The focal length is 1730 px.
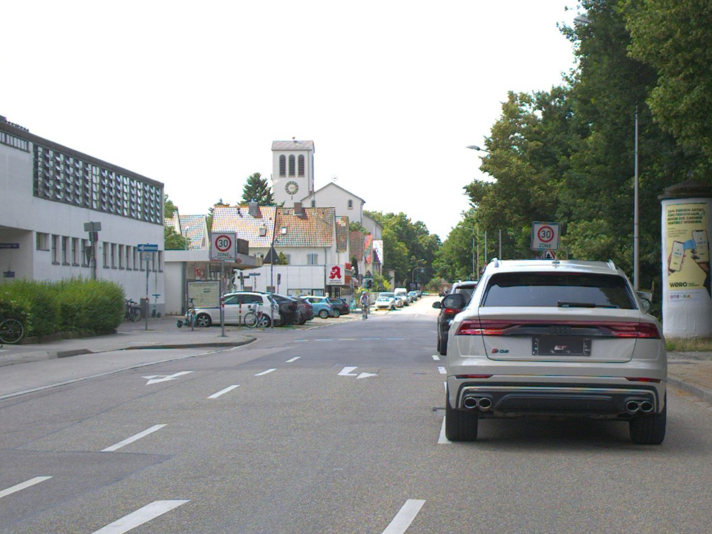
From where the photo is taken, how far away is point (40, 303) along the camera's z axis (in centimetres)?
4571

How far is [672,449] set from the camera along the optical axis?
15.1 m

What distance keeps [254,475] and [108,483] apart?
1079mm

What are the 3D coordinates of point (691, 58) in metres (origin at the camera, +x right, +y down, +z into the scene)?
(4.60, -2.84, 23.69)

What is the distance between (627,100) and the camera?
48.2 metres

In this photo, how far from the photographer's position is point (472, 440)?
1516 centimetres

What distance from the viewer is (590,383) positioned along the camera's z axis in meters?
14.4

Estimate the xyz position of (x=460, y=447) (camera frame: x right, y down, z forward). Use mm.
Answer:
(923, 1585, 15312)

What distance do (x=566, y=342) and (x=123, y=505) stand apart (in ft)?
15.0

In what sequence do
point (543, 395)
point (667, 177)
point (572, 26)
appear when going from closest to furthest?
point (543, 395), point (572, 26), point (667, 177)

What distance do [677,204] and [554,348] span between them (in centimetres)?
3084

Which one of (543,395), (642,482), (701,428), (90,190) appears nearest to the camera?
(642,482)

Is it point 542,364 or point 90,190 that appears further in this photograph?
point 90,190

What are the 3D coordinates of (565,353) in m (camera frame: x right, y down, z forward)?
(1.75, 0.72, 14.46)

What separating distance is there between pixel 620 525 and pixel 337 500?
2008 mm

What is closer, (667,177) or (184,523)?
(184,523)

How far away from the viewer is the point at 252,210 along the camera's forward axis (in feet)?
185

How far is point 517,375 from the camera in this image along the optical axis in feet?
47.6

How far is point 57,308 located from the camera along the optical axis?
47.4m

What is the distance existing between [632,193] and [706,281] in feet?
19.7

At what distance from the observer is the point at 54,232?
68268 mm

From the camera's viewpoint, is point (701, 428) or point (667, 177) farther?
point (667, 177)

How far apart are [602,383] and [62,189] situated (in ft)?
189
